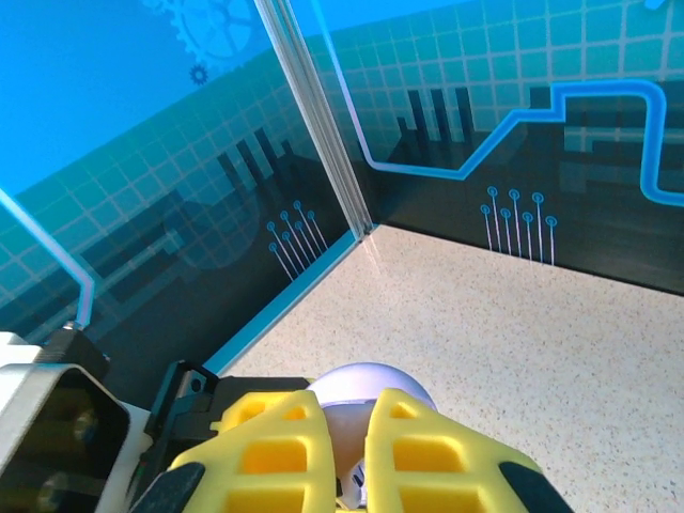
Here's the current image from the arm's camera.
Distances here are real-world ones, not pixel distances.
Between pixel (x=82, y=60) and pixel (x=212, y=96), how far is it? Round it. About 19 cm apart.
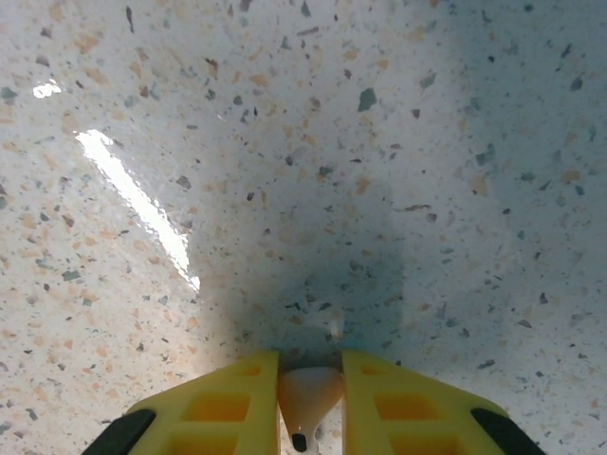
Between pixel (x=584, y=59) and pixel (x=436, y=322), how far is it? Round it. About 6 cm apart.
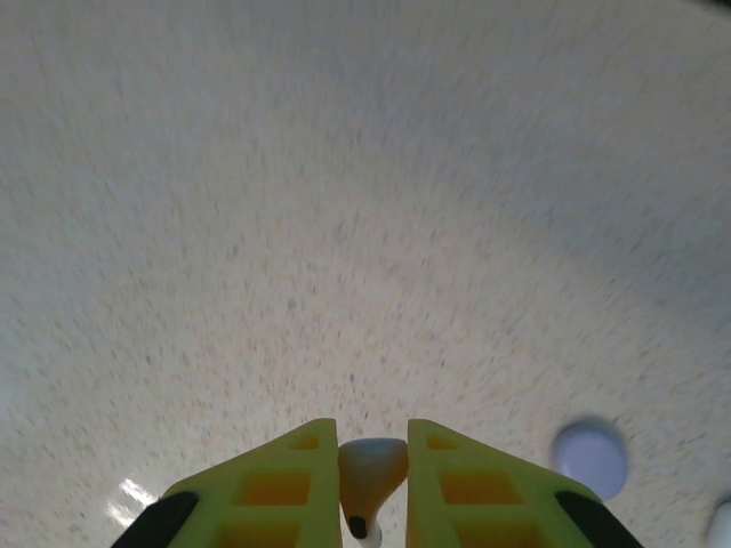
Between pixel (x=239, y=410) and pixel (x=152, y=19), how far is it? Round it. About 36 cm apart.
